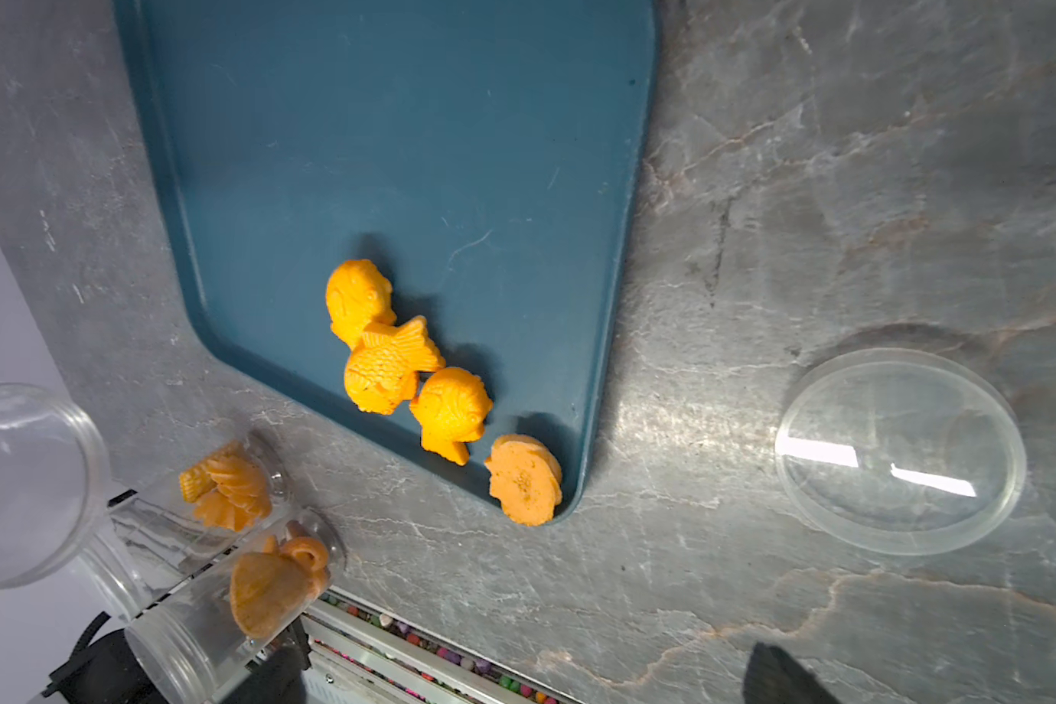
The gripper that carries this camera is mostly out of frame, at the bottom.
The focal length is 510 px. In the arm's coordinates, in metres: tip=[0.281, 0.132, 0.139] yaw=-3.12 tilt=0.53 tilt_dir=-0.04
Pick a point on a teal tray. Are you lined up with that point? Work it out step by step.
Teal tray: pixel (383, 99)
Where the gripper would land: (699, 396)
Error right in the picture ≈ -0.147 m
Error up in the picture ≈ 0.097 m
Picture right, in the arm's axes = (cos(yaw), sin(yaw)) = (cos(-3.12), sin(-3.12)) = (-1.000, -0.022)
Picture up, in the arm's axes = (-sin(yaw), cos(yaw)) = (0.022, -1.000)
Move = error right × picture right + error up × picture up = -0.147 × (-1.000, -0.022) + 0.097 × (0.022, -1.000) = (0.149, -0.094) m
New position = tip + move = (0.281, 0.132) + (0.149, -0.094) = (0.430, 0.038) m
Distance to move = √(0.149² + (-0.094)²) = 0.176 m
Lined up (within 0.02 m)? 0.176 ≥ 0.02, so no
